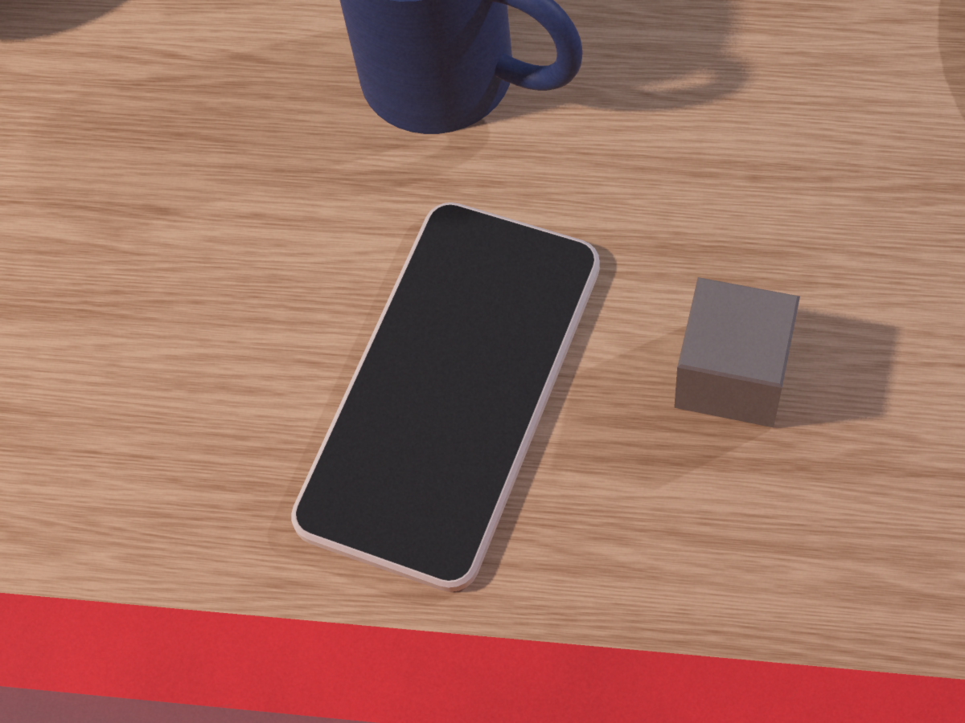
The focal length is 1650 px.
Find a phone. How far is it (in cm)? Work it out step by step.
Pixel: (447, 397)
Edge pixels: (361, 357), (535, 428)
Size in pixels = √((535 - 361)² + (428 - 357)²) = 188 px
True size ≈ 7.3 cm
Distance = focal length × true size / size in pixels = 1650 × 7.3 / 188 = 64.1 cm
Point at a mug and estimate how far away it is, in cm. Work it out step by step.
Pixel: (449, 58)
Edge pixels: (356, 67), (580, 67)
Size in pixels = 580 - 356 = 224 px
True size ≈ 9.2 cm
Distance = focal length × true size / size in pixels = 1650 × 9.2 / 224 = 67.8 cm
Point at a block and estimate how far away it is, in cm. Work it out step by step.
Pixel: (735, 352)
Edge pixels: (721, 416), (747, 287)
Size in pixels = √((747 - 721)² + (416 - 287)²) = 132 px
True size ≈ 5.0 cm
Distance = focal length × true size / size in pixels = 1650 × 5.0 / 132 = 62.5 cm
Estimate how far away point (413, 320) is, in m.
0.635
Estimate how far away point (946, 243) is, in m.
0.642
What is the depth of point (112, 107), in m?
0.699
